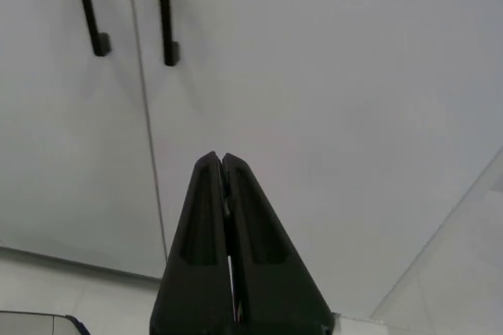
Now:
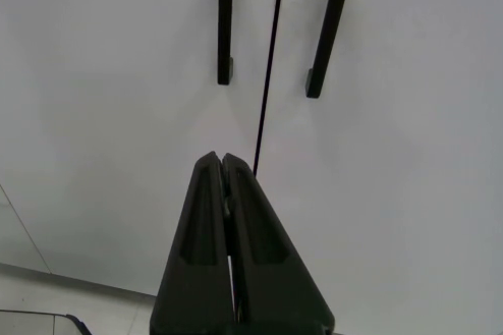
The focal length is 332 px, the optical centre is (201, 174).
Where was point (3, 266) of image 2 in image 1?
out of view
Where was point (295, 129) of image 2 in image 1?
[170, 99]
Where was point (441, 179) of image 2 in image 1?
[298, 143]
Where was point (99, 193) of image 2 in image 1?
[27, 164]
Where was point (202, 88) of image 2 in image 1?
[89, 62]
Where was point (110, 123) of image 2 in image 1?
[23, 96]
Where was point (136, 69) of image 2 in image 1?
[34, 47]
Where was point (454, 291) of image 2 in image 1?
[341, 253]
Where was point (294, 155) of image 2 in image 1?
[176, 122]
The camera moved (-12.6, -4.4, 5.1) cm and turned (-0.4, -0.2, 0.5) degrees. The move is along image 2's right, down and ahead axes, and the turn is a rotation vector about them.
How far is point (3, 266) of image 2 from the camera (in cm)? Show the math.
Match in image 1: out of view, so can't triangulate
Estimated depth ≈ 78.7 cm
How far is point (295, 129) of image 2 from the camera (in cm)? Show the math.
Match in image 1: (170, 99)
Lens distortion: small
Corrected for the turn = (170, 99) rotated by (0.4, 0.2, -0.5) degrees = (170, 97)
Shift in x = 170 - 295 = -125 px
Pixels from centre = 170 - 201 = -31 px
Depth = (focal length * move right - pixels from centre * move ahead) / shift = (332 * (-12.6) - (-31) * 5.1) / (-125) = (-4183.2 - (-158.1)) / (-125) = -4025.1 / (-125) = 32.2 cm
